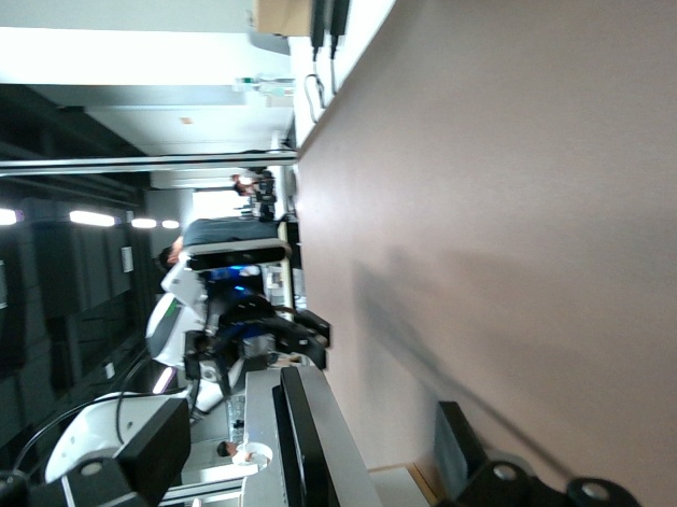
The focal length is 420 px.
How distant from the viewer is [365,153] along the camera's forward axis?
603 millimetres

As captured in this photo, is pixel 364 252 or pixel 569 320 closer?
pixel 569 320

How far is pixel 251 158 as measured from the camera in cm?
140.9

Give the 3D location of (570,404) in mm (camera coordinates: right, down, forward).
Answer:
(130, 84, 229)

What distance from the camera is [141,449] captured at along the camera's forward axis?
0.378 ft

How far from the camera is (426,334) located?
431 millimetres

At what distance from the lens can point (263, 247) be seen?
44.9 cm

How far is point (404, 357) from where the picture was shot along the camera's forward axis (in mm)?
506

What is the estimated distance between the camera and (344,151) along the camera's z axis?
2.413ft

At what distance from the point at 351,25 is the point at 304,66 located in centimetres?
54.2

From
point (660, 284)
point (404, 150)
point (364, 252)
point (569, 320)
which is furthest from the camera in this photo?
point (364, 252)

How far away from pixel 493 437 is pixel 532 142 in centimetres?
21.9

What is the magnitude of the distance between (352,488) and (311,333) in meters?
0.208

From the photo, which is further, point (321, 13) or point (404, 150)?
point (321, 13)

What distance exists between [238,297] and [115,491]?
1.182ft

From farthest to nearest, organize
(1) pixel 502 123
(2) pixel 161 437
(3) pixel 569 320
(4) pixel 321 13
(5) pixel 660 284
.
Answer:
(4) pixel 321 13
(1) pixel 502 123
(3) pixel 569 320
(5) pixel 660 284
(2) pixel 161 437

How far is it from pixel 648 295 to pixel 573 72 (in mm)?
117

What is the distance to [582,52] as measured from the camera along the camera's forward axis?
0.674 ft

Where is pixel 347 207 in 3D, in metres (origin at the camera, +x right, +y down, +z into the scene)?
(0.015, -0.083, 0.751)

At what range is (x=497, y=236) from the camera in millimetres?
289

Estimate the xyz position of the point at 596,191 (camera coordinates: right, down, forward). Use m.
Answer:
(0.127, -0.031, 0.202)

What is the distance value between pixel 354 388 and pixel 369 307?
24.2 centimetres

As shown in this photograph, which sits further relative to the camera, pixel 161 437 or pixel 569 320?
pixel 569 320
